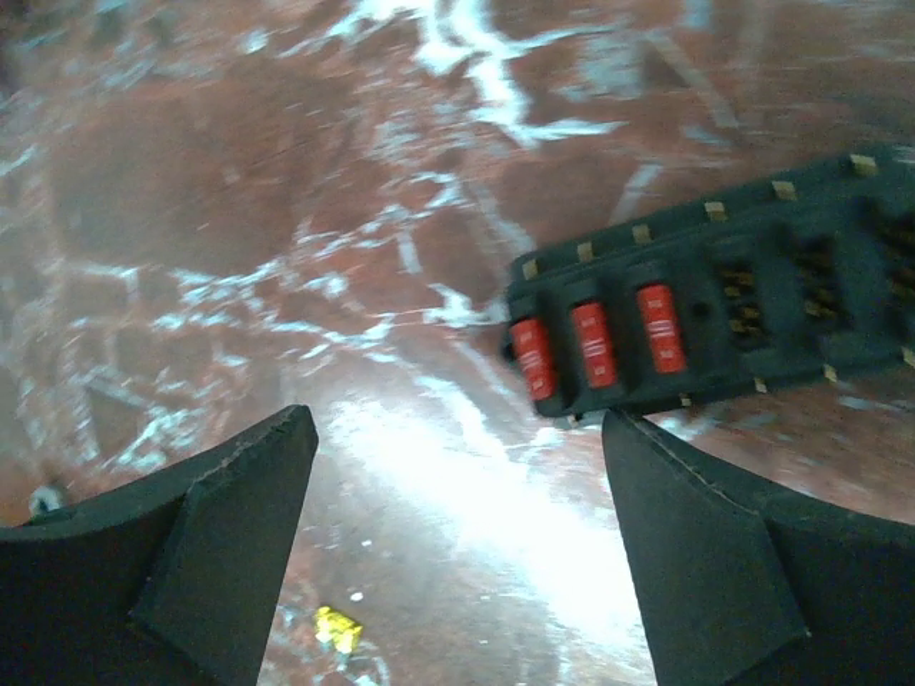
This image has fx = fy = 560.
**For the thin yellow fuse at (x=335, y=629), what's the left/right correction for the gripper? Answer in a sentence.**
With respect to the gripper tips, the lateral displacement of the thin yellow fuse at (x=335, y=629) is 4.4 centimetres to the left.

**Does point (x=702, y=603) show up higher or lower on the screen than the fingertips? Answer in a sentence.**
In the image, point (x=702, y=603) appears lower than the fingertips.

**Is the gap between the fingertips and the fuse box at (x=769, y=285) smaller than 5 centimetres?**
No.

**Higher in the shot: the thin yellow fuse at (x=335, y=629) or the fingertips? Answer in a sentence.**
In the shot, the fingertips appear higher than the thin yellow fuse at (x=335, y=629).

